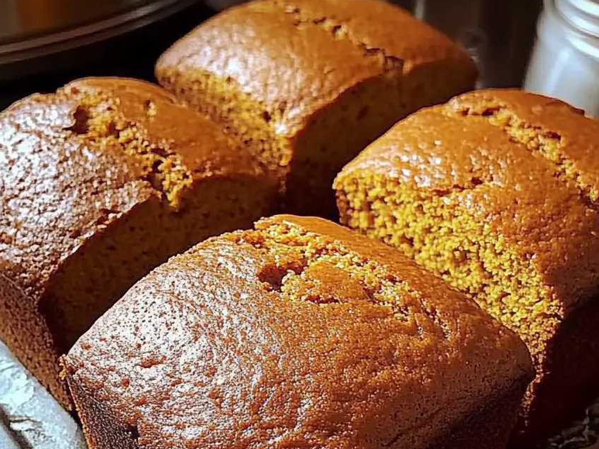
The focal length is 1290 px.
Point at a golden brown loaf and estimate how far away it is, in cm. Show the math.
Pixel: (312, 81)
Edges: (167, 87), (474, 72)
Apparent size = sqrt((474 - 167)**2 + (87 - 72)**2) = 307 px
Actual size ~ 12.5 cm
Depth = focal length * actual size / apparent size = 1290 * 12.5 / 307 = 52.5 cm
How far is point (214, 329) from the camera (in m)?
0.401
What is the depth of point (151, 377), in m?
0.397
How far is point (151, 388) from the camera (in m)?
0.395
